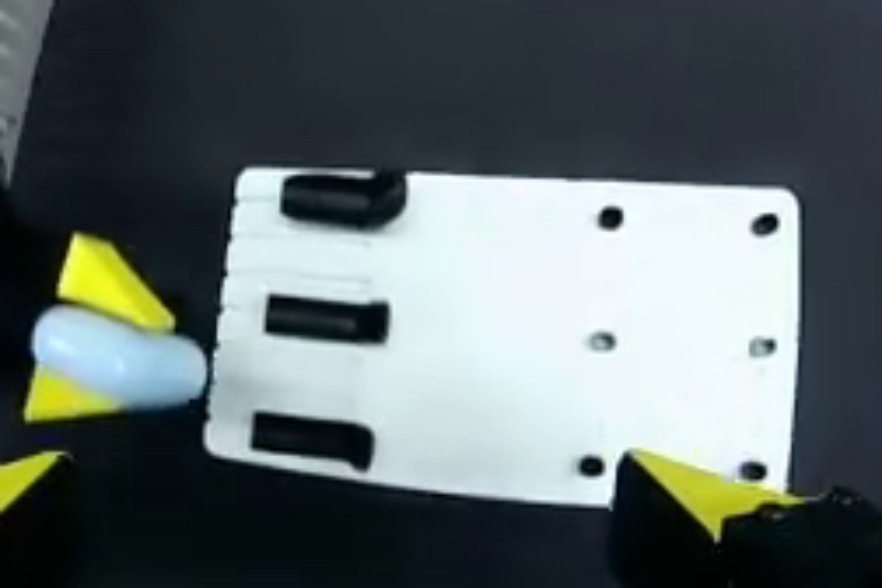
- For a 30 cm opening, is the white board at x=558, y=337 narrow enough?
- yes
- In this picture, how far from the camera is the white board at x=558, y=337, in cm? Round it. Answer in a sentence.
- In camera coordinates, the white board at x=558, y=337 has a depth of 34 cm.
